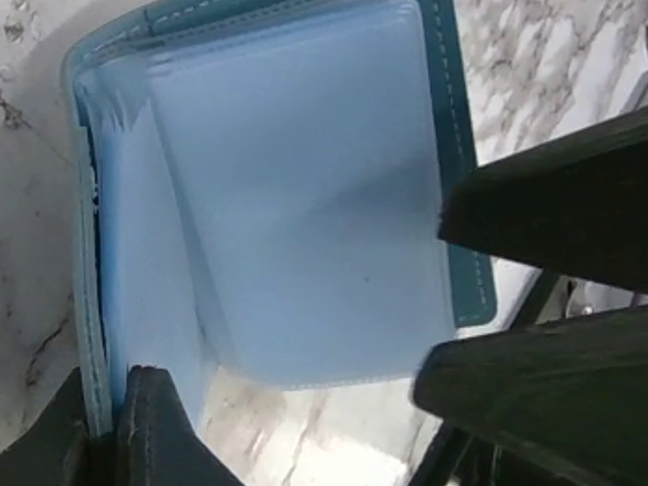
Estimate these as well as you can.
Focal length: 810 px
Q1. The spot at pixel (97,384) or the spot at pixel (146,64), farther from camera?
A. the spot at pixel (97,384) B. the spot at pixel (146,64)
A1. B

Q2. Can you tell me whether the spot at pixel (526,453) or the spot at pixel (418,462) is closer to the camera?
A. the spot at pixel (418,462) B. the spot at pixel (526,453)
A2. B

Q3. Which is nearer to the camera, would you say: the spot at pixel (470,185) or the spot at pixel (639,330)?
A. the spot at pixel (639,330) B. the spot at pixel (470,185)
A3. A

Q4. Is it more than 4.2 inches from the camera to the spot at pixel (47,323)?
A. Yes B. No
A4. A

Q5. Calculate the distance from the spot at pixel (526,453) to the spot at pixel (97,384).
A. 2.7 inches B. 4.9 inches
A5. A

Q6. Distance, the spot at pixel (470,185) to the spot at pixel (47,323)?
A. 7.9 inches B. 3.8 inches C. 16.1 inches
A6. B

